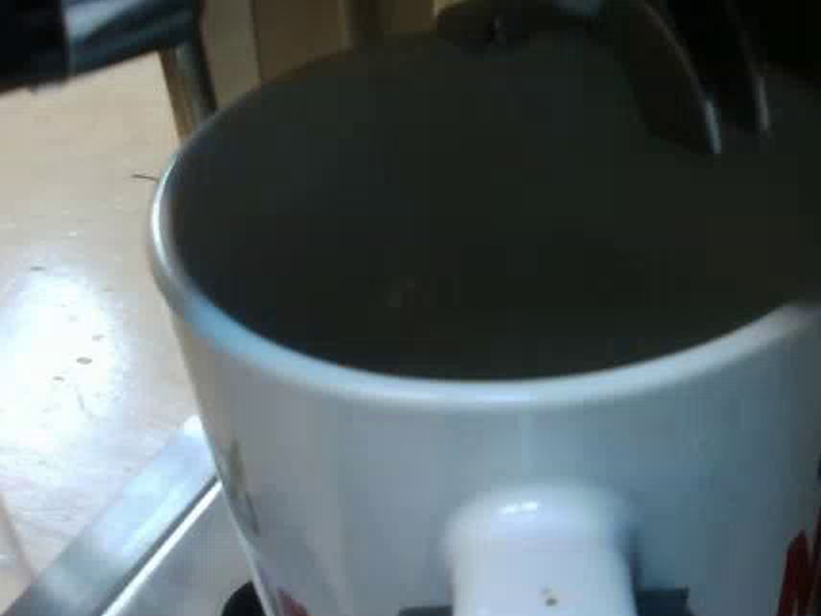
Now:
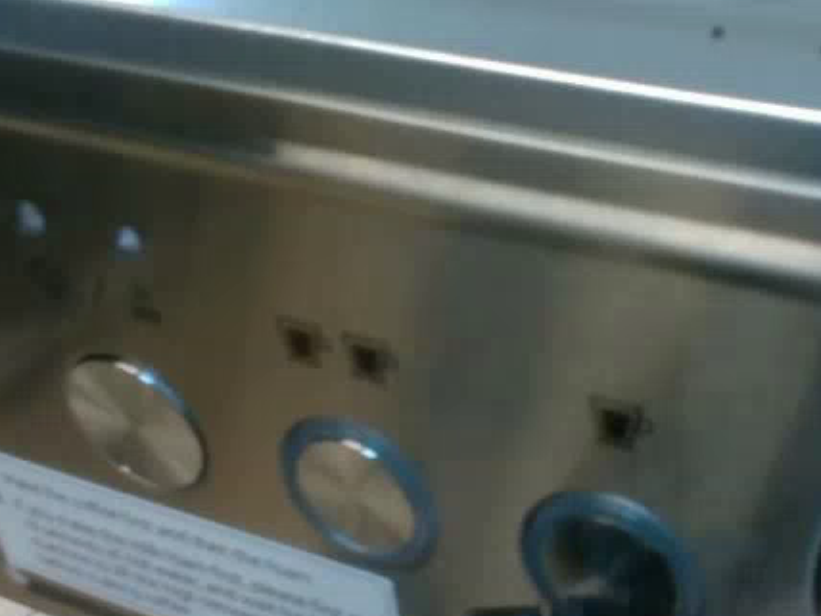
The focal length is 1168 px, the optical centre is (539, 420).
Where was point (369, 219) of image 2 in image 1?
out of view
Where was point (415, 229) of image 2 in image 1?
out of view
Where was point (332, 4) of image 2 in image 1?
out of view
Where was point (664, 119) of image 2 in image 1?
out of view
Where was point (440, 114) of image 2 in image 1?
out of view
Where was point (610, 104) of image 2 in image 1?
out of view
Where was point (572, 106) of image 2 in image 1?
out of view
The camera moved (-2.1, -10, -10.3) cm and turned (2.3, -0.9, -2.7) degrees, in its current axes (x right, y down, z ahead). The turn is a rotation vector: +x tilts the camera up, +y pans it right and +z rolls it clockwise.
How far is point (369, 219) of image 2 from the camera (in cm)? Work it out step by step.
Same point in image 1: out of view, so can't triangulate
Depth by eye ≈ 10.4 cm
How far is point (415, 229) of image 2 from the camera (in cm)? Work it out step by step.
Same point in image 1: out of view, so can't triangulate
Depth by eye ≈ 10.3 cm
